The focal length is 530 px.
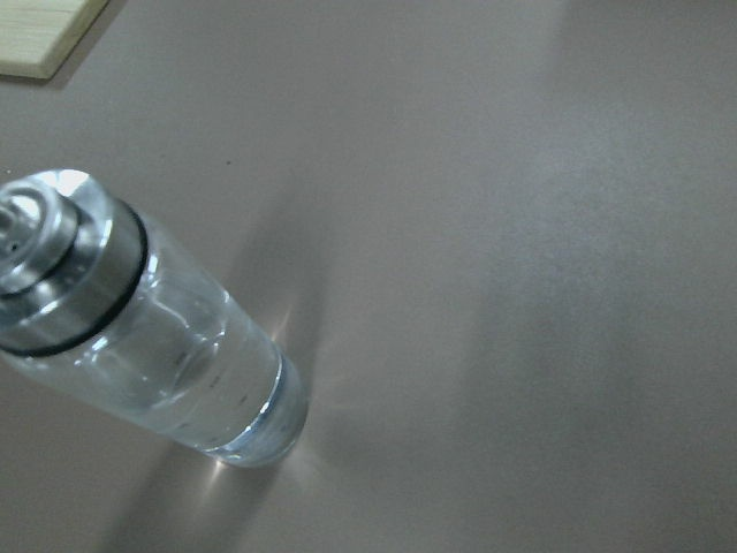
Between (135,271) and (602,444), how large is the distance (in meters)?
0.21

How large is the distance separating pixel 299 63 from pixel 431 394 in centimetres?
26.9

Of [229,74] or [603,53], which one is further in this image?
[229,74]

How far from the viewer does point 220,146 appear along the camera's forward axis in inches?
14.86

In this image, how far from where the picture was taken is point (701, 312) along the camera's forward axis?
0.26 m

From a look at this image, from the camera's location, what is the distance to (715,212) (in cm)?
28.6

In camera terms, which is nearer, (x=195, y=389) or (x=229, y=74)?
(x=195, y=389)

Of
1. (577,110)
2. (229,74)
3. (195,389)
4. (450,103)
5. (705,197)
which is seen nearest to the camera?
(195,389)

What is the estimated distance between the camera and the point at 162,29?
0.45 meters

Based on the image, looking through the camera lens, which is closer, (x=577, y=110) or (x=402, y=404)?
(x=402, y=404)

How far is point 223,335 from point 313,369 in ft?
0.32

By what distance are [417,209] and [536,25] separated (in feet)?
0.56

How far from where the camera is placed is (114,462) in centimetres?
28.6

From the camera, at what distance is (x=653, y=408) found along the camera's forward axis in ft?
0.81

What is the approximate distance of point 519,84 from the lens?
0.35 meters

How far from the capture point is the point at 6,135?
1.406 ft

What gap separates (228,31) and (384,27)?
131 mm

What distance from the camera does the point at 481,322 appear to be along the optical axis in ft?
0.93

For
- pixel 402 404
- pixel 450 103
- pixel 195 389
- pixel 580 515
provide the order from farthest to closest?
pixel 450 103 → pixel 402 404 → pixel 580 515 → pixel 195 389

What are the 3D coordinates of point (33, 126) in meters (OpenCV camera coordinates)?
(-0.270, -0.120, 0.427)

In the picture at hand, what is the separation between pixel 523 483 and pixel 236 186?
251 mm

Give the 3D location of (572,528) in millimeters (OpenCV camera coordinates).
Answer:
(89, 111, 233)

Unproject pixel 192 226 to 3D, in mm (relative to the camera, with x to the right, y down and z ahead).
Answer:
(-116, -32, 350)
